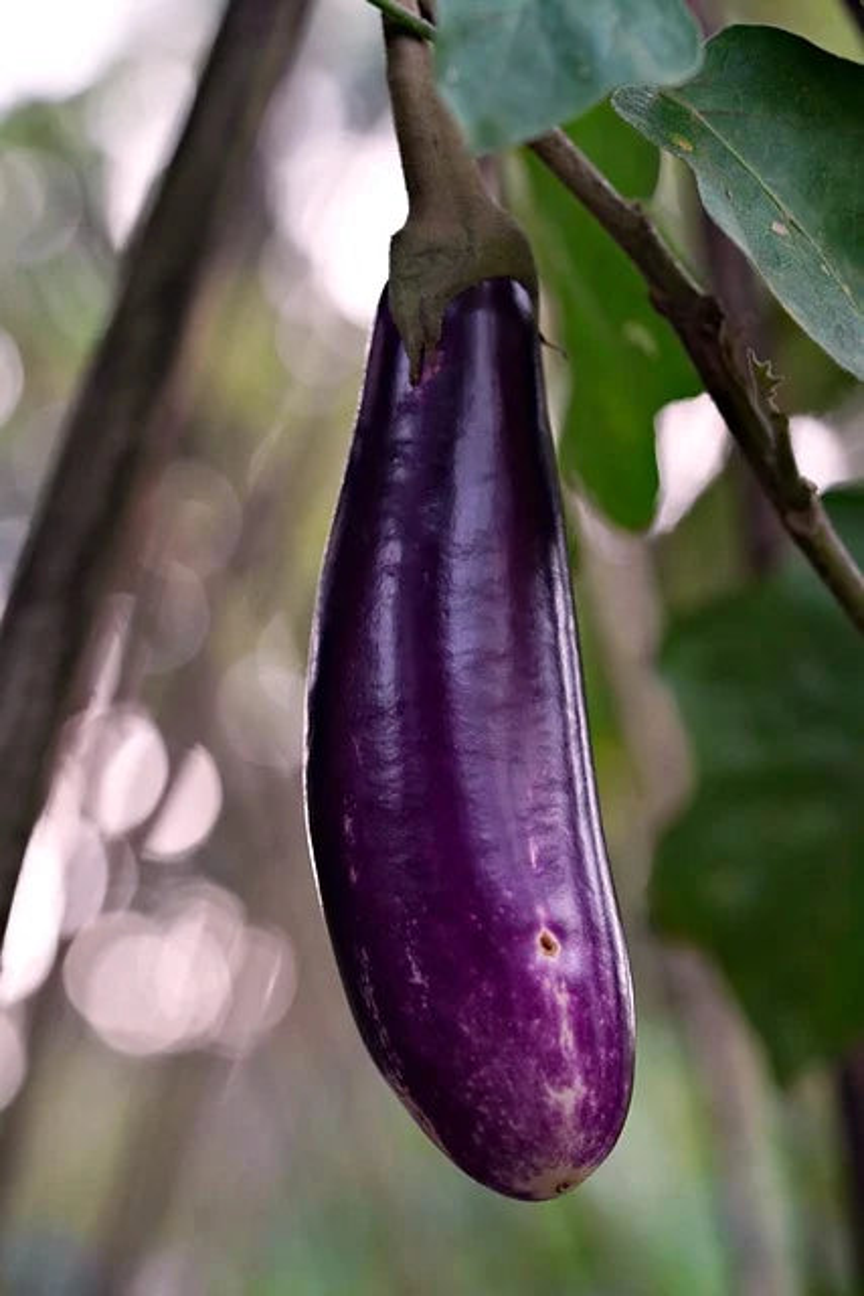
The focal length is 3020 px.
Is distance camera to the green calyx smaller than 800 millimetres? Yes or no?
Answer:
Yes.
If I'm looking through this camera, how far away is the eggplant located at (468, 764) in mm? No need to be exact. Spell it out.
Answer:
Five hundred fourteen millimetres.
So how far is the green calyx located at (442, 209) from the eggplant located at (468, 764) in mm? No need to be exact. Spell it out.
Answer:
One hundred twelve millimetres.
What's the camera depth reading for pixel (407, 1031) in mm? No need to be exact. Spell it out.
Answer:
Five hundred nine millimetres.
